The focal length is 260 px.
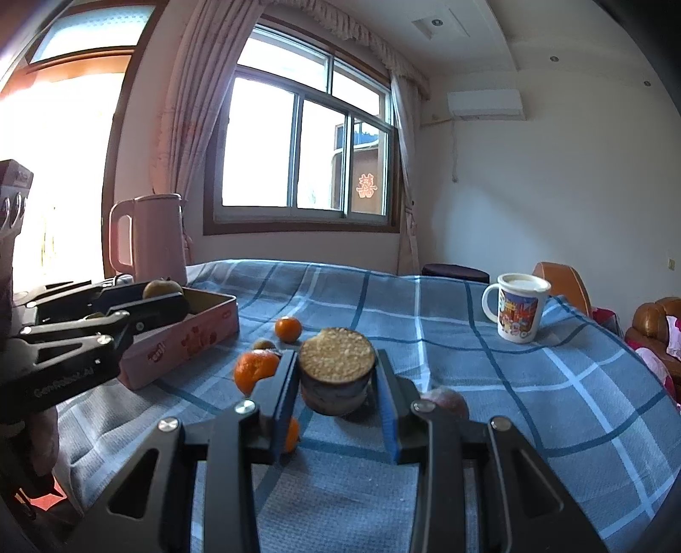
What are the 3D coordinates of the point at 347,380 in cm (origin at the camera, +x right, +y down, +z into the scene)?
(0.6, 3.6, 10.0)

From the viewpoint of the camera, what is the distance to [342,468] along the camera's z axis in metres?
0.149

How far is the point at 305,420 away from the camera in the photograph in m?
0.197

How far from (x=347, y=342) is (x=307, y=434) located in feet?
0.373

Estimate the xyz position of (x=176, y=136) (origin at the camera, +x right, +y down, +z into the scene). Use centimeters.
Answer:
(-70.8, -70.3, 86.9)

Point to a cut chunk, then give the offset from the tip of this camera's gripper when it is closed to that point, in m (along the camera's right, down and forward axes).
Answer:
(337, 370), offset (0.001, -0.004, -0.025)

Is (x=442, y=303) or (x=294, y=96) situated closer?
(x=442, y=303)

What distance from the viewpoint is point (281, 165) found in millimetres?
1556

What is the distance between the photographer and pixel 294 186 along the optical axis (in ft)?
5.306

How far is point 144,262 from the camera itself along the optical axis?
456 mm

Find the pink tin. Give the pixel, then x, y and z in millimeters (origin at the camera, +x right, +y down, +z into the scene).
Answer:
(187, 336), at (-169, 53, 268)

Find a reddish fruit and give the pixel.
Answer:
(445, 400)

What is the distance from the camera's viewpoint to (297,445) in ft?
0.551

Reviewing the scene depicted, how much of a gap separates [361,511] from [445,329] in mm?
338

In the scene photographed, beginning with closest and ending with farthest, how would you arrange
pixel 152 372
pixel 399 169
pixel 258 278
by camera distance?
1. pixel 152 372
2. pixel 258 278
3. pixel 399 169

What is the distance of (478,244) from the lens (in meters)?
2.234

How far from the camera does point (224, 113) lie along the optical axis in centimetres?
108.0

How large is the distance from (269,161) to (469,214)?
1.909 m

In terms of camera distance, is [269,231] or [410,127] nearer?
[269,231]

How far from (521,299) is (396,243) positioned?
2.295 meters

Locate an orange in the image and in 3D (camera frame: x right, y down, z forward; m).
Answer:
(256, 369), at (-0.066, 0.067, 0.210)
